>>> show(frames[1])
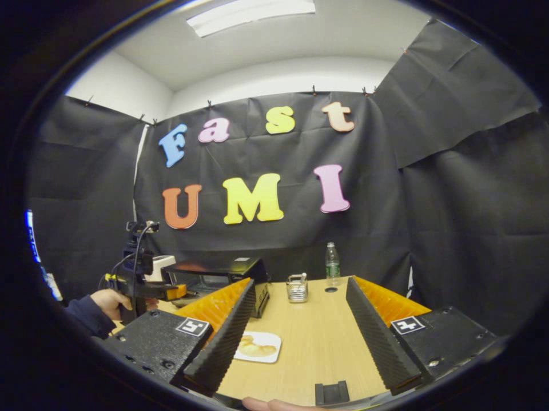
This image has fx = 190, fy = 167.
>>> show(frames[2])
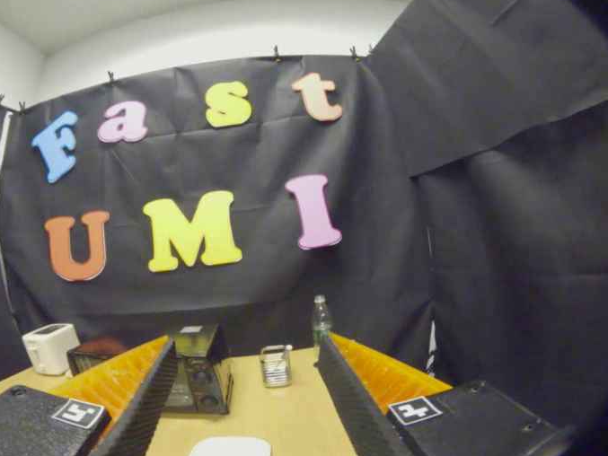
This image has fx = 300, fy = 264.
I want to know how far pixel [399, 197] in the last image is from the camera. Its depth is about 1.135 m.
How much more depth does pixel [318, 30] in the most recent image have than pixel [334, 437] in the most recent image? By about 1.175 m.
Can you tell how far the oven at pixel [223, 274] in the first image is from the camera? Its depth is about 0.507 m.
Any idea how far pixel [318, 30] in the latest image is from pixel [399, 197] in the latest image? Roughly 1.510 m in a straight line.
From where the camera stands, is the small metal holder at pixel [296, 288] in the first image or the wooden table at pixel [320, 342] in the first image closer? The wooden table is nearer the lens.
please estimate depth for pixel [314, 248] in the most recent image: 1.083 m or so.
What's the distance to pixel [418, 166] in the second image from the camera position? Around 1.100 m.
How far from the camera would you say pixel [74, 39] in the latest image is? It's roughly 1.345 m from the lens.
